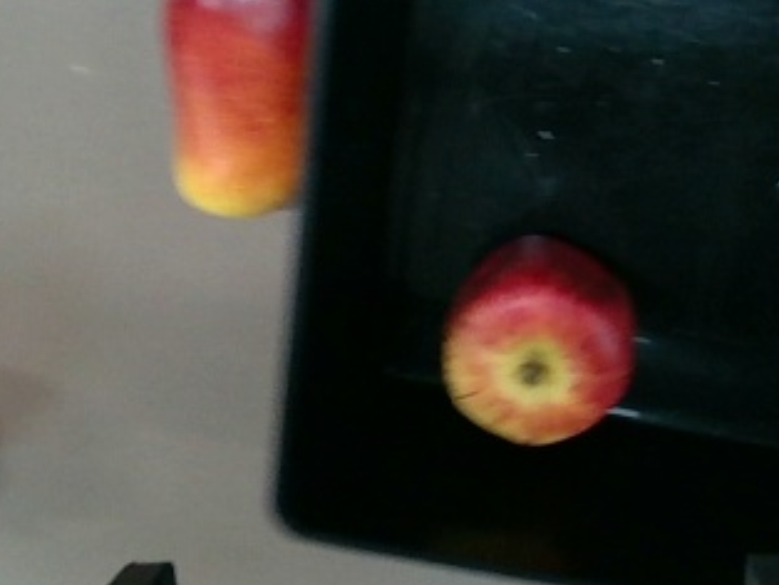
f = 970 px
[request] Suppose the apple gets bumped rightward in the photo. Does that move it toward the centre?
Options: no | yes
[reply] no
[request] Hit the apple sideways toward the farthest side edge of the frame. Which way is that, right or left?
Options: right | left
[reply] left
